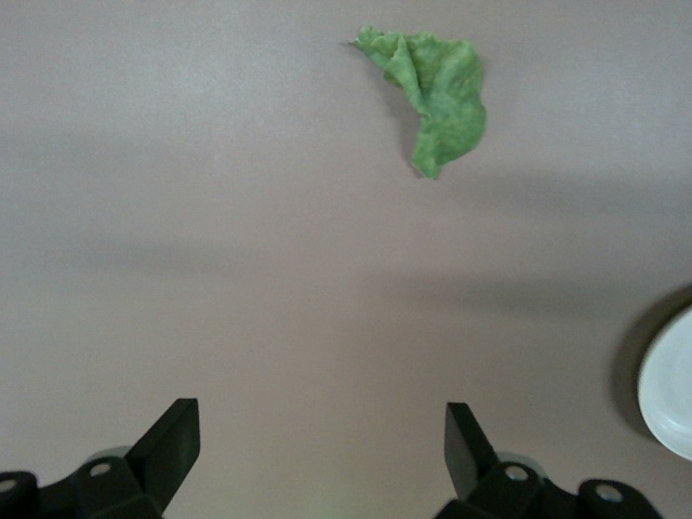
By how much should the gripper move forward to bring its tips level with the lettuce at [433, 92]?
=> About 17.7 cm.
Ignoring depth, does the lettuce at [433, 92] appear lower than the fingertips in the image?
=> No.
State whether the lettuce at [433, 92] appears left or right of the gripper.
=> Looks like right.
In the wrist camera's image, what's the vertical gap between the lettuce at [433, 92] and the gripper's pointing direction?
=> Nudge it 18.1 cm up.
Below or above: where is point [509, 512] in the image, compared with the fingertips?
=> Point [509, 512] appears below the fingertips in the image.
